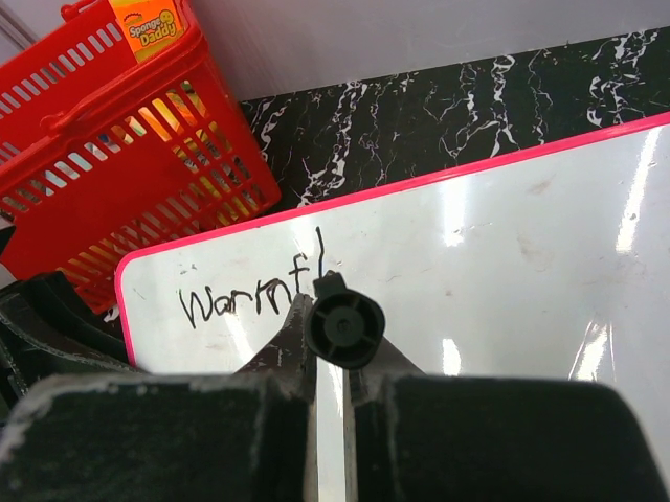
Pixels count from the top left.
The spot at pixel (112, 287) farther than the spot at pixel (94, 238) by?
~2.8 in.

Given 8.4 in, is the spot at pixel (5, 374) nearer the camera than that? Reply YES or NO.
NO.

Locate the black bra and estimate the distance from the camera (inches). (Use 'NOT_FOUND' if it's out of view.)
NOT_FOUND

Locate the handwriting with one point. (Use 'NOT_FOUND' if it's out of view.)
(253, 298)

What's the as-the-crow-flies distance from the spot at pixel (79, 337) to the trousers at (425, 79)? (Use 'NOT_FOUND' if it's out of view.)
NOT_FOUND

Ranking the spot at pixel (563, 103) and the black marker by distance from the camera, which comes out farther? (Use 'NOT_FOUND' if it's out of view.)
The spot at pixel (563, 103).

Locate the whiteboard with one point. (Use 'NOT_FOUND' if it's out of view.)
(503, 251)

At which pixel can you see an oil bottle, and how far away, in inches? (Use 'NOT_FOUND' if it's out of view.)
NOT_FOUND

